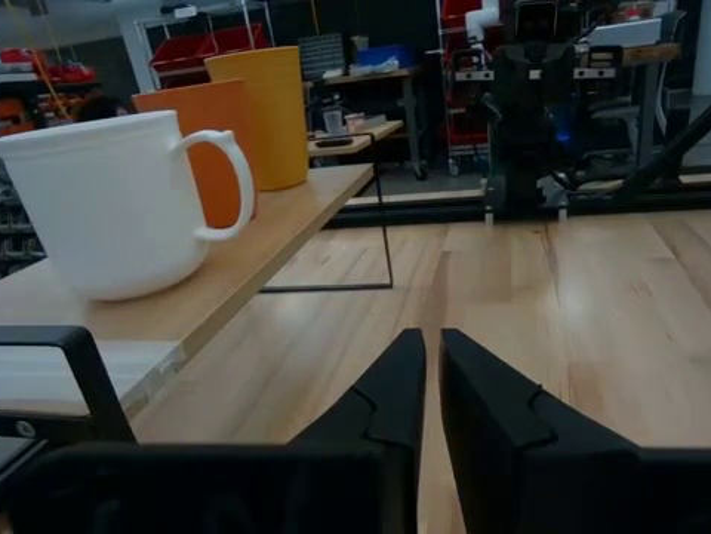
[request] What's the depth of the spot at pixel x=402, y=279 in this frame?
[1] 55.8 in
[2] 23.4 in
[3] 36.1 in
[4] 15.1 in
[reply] 2
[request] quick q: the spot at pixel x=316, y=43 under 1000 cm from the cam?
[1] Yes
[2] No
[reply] 1
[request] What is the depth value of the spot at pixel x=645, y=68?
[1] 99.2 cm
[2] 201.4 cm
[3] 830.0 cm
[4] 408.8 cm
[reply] 2
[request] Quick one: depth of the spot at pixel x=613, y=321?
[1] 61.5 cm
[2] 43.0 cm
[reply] 2
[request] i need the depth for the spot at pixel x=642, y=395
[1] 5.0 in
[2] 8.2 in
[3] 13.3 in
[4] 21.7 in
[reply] 3
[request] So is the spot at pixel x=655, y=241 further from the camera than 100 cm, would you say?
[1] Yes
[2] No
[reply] 2
